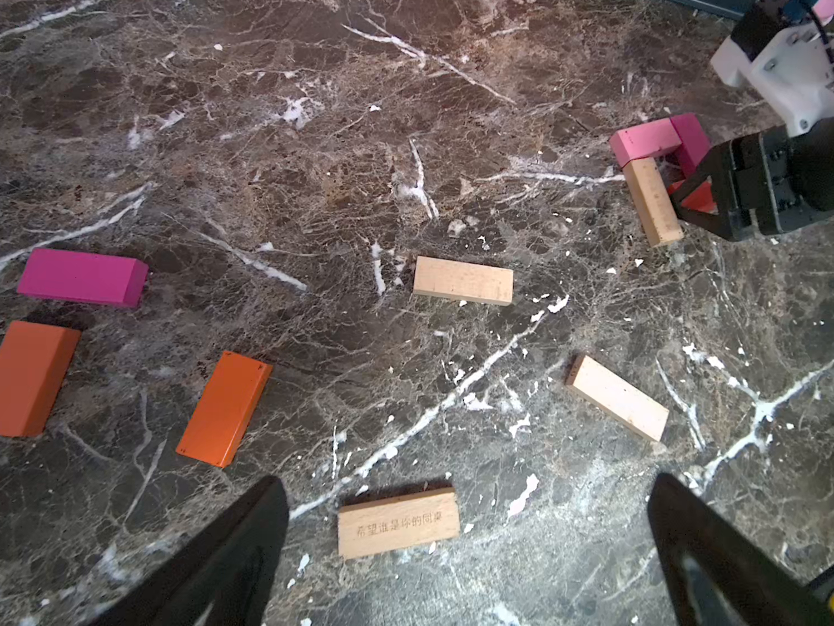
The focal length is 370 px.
Question: How far should the hand move laterally to line up with the pink block seen at x=63, y=274? No need to be exact.
Answer: 10 in to the left.

Question: What's the forward offset of the pink block seen at x=63, y=274 from the fingertips along the tool axis? No need to be exact.
Answer: Approx. 6 in.

